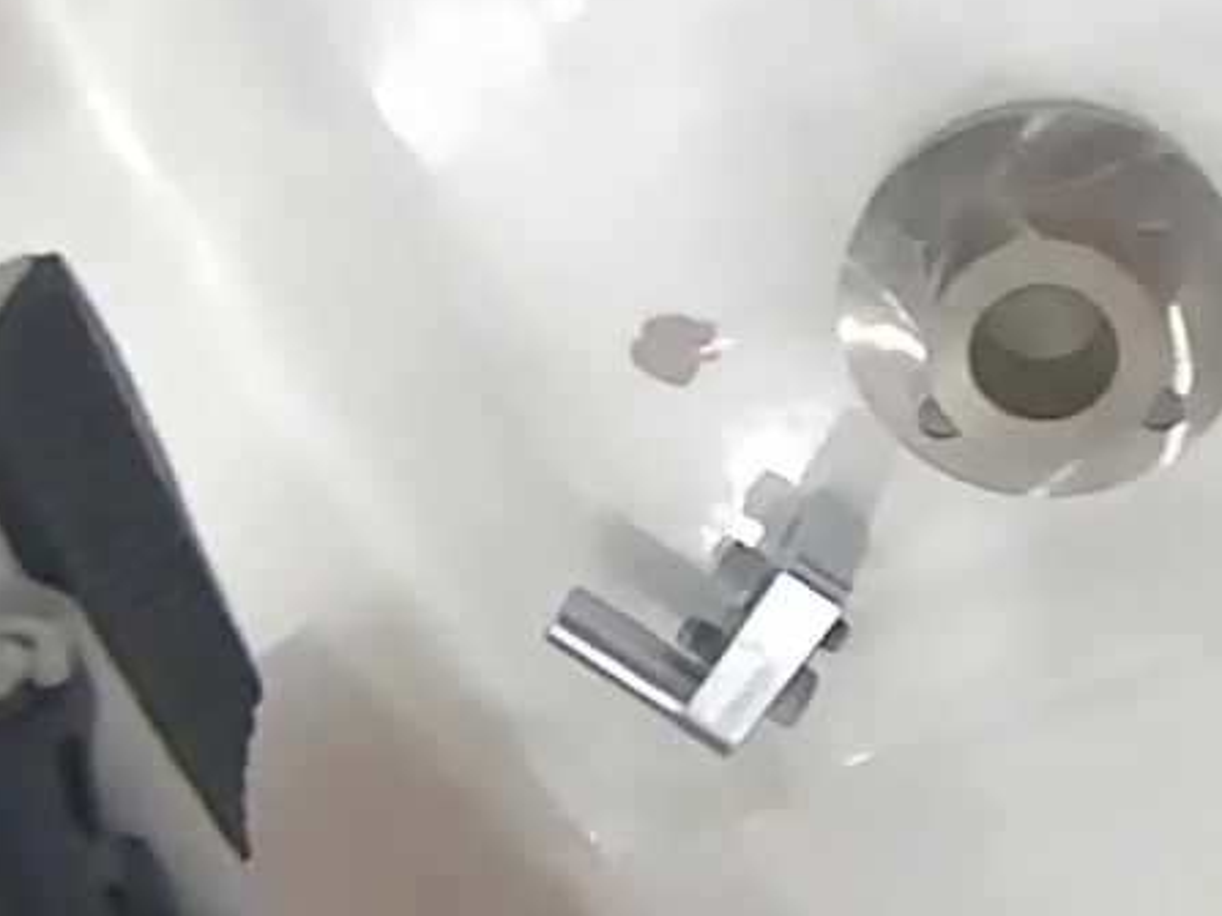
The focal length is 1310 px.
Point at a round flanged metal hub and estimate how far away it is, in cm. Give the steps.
Location: (1048, 302)
Opposite edges: (904, 445), (1190, 159)
Size in pixels = sqrt((1190 - 904)**2 + (445 - 159)**2) = 404 px
Physical size ~ 5.4 cm
Depth = focal length * physical size / size in pixels = 1310 * 5.4 / 404 = 17.5 cm
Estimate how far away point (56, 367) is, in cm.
10.6
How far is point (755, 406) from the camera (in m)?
0.200
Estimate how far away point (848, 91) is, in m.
0.180
